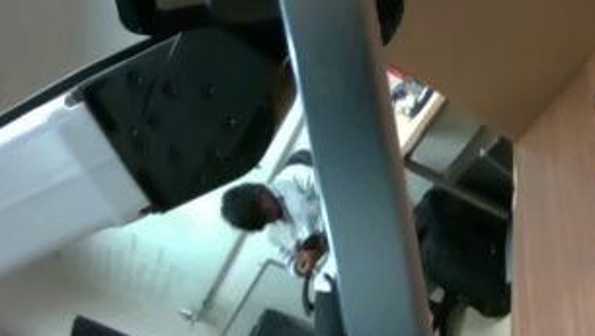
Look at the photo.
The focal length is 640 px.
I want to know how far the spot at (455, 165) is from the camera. 95.2in.
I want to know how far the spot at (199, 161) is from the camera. 9.8in.
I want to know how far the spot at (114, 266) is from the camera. 133.6in.
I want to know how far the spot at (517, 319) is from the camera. 21.4in.
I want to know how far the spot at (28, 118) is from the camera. 10.3in.
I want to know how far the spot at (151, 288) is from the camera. 134.6in.
